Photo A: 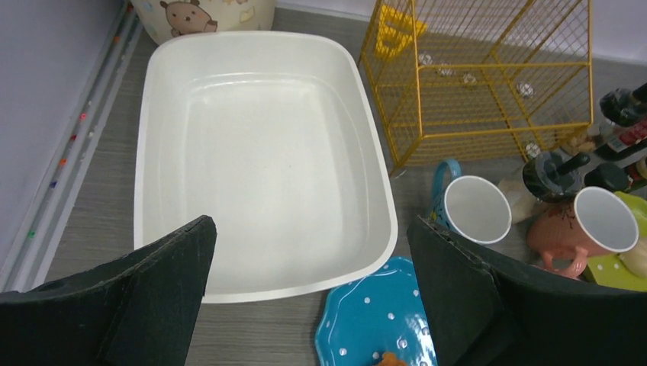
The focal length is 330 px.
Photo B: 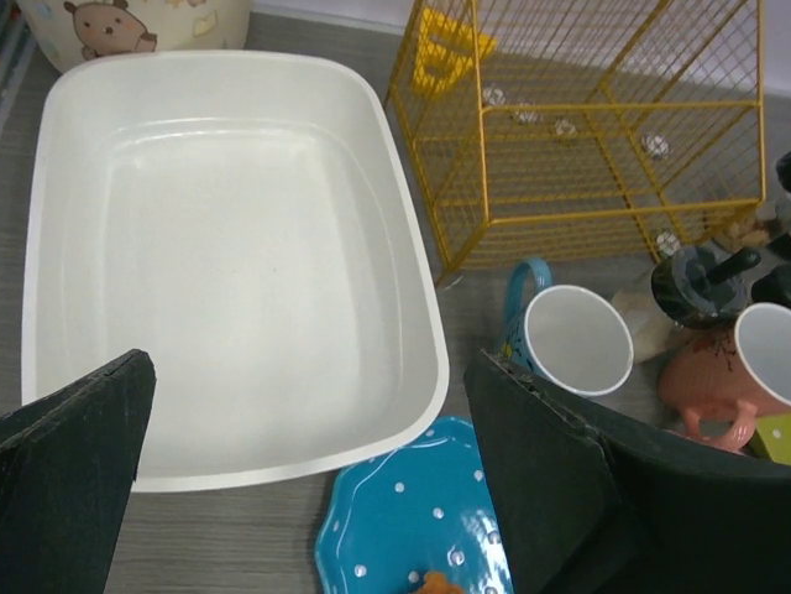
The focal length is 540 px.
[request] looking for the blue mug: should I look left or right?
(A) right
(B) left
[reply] A
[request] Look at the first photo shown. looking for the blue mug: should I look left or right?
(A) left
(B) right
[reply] B
